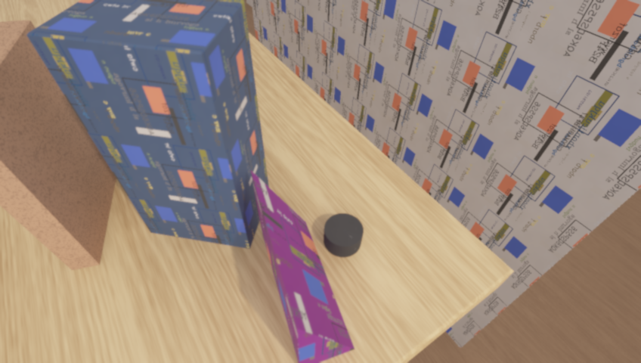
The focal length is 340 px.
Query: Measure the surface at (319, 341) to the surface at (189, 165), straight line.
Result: 11.5 cm
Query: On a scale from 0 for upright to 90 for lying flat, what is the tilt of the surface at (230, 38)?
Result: 0 degrees
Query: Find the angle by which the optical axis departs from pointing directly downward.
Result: 42 degrees
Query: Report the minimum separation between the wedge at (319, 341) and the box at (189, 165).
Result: 0.5 cm
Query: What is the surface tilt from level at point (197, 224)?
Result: 90 degrees
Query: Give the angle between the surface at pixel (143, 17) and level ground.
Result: 0 degrees
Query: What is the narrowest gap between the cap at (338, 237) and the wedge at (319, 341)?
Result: 0.7 cm
